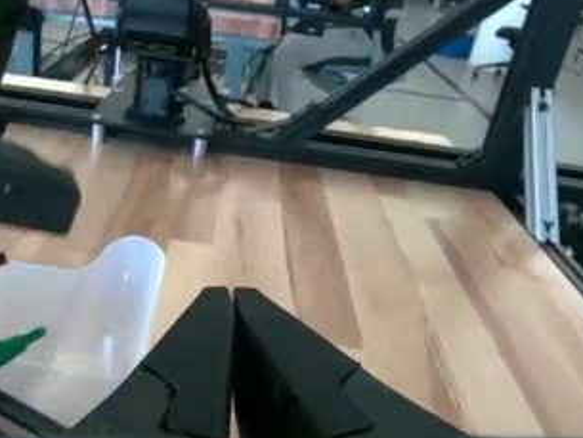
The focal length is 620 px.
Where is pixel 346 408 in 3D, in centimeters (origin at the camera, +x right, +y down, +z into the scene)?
(0.6, 2.0, 6.8)

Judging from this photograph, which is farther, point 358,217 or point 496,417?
point 358,217

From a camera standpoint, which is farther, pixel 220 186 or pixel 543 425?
pixel 220 186

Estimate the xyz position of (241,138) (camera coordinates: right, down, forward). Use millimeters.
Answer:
(-54, -84, 646)

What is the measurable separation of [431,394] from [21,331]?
22.6 centimetres

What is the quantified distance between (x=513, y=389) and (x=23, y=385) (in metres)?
0.274

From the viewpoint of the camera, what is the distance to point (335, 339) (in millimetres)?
391

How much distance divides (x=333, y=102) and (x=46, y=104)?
306 mm

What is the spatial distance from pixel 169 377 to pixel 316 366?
18 mm

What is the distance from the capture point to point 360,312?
1.392 feet

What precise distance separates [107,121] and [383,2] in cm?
134.2

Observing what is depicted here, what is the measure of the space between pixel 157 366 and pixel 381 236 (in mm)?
475

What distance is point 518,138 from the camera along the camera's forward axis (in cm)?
65.7

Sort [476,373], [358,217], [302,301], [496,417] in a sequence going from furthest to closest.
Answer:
1. [358,217]
2. [302,301]
3. [476,373]
4. [496,417]

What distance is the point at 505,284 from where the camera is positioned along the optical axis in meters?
0.502

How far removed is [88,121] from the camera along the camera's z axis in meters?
0.629

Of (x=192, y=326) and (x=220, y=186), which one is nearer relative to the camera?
(x=192, y=326)

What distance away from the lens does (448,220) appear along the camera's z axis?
0.596 m

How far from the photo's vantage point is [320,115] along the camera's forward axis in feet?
2.113

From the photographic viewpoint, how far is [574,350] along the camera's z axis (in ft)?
1.432

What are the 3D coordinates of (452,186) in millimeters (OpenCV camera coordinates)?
(161, -34, 677)

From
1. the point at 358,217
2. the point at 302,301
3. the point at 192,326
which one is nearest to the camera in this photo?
the point at 192,326

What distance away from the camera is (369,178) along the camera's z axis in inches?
25.95
